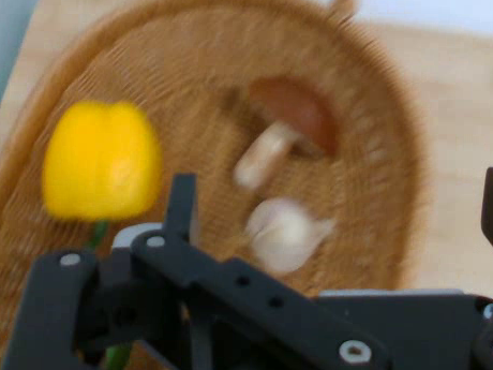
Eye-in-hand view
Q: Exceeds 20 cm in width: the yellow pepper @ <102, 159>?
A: No
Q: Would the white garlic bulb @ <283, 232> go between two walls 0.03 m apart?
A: No
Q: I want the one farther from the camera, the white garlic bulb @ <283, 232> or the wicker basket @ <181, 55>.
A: wicker basket
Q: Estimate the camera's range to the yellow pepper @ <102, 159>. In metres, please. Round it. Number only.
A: 0.40
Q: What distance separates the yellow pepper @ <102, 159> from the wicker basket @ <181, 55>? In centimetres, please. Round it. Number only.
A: 12
